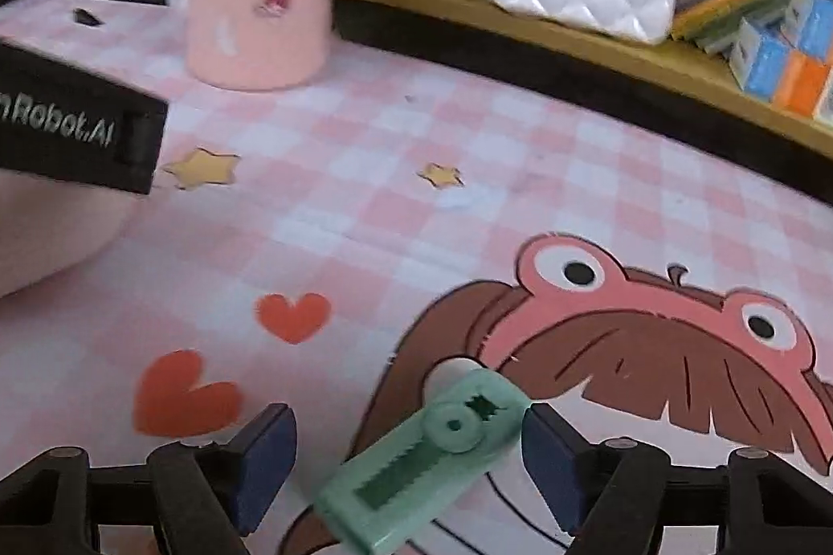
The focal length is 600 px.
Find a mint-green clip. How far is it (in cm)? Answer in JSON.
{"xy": [419, 467], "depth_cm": 14.8}
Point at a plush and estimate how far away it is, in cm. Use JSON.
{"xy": [2, 246], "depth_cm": 16.3}
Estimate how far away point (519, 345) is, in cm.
20.4
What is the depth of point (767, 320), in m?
0.229
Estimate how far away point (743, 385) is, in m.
0.201
